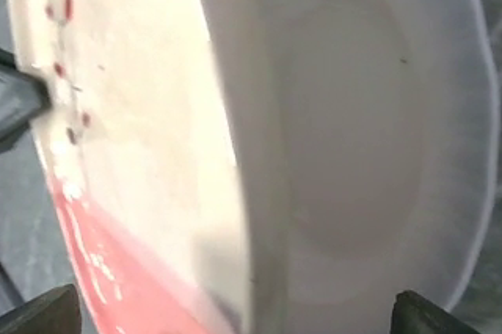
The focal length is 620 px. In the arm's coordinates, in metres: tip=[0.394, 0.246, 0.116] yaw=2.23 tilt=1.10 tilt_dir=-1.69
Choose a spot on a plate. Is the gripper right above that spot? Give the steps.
Plate: at (135, 13)
Going straight down, the gripper lands at: (231, 302)
Gap right in the image ≈ -0.029 m
Gap up in the image ≈ 0.069 m
Image right, in the arm's axes = (cos(yaw), sin(yaw)) = (cos(2.23), sin(2.23)) = (-0.612, 0.790)
Image up, in the arm's axes = (-sin(yaw), cos(yaw)) = (-0.790, -0.612)
Move = gap right × image right + gap up × image up = -0.029 × (-0.612, 0.790) + 0.069 × (-0.790, -0.612) = (-0.037, -0.065) m
New position = tip + move = (0.394, 0.246) + (-0.037, -0.065) = (0.357, 0.181) m
Distance to move = √((-0.037)² + (-0.065)²) = 0.075 m
Lined up (within 0.02 m)? 0.075 ≥ 0.02, so no
